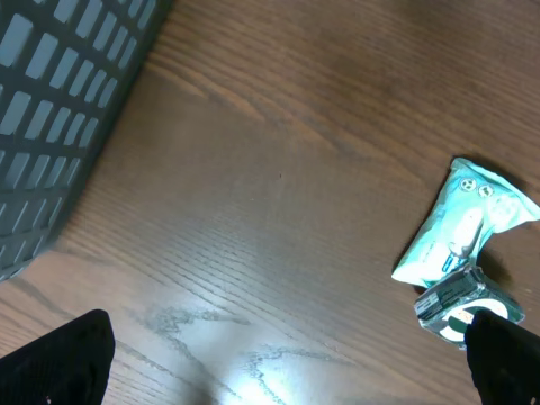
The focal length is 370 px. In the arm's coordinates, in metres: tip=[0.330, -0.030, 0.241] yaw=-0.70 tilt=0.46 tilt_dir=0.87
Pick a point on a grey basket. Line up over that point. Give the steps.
Grey basket: pixel (32, 61)
Where the gripper would land: (284, 240)
Offset right in the image ≈ -0.141 m
Offset up in the image ≈ 0.111 m
Image right, in the arm's axes = (cos(yaw), sin(yaw)) = (cos(-0.70), sin(-0.70)) = (0.765, -0.644)
Image up, in the arm's axes = (-sin(yaw), cos(yaw)) = (0.644, 0.765)
Move = offset right × image right + offset up × image up = -0.141 × (0.765, -0.644) + 0.111 × (0.644, 0.765) = (-0.036, 0.176) m
New position = tip + move = (0.330, -0.030) + (-0.036, 0.176) = (0.294, 0.146) m
Length of the move = √((-0.036)² + 0.176²) = 0.180 m
Lined up before the move (within 0.02 m)? 0.180 ≥ 0.02, so no
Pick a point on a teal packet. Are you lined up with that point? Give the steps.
Teal packet: pixel (482, 207)
Where the gripper would land: (284, 240)
Offset right in the image ≈ 0.168 m
Offset up in the image ≈ 0.033 m
Image right, in the arm's axes = (cos(yaw), sin(yaw)) = (cos(-0.70), sin(-0.70)) = (0.765, -0.644)
Image up, in the arm's axes = (-sin(yaw), cos(yaw)) = (0.644, 0.765)
Move = offset right × image right + offset up × image up = 0.168 × (0.765, -0.644) + 0.033 × (0.644, 0.765) = (0.150, -0.083) m
New position = tip + move = (0.330, -0.030) + (0.150, -0.083) = (0.480, -0.113) m
Length of the move = √(0.150² + (-0.083)²) = 0.171 m
Lined up (within 0.02 m)? 0.171 ≥ 0.02, so no
